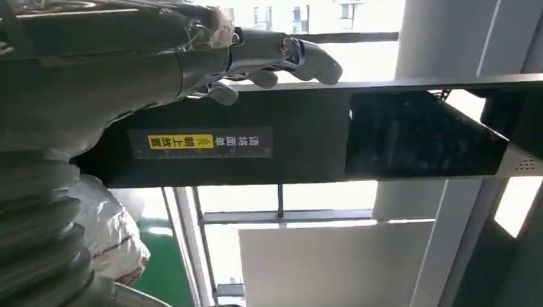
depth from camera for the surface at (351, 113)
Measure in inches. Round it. 15 inches
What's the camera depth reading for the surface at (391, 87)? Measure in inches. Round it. 15 inches
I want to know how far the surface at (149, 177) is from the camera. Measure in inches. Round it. 17 inches
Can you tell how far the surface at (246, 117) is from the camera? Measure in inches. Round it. 15 inches
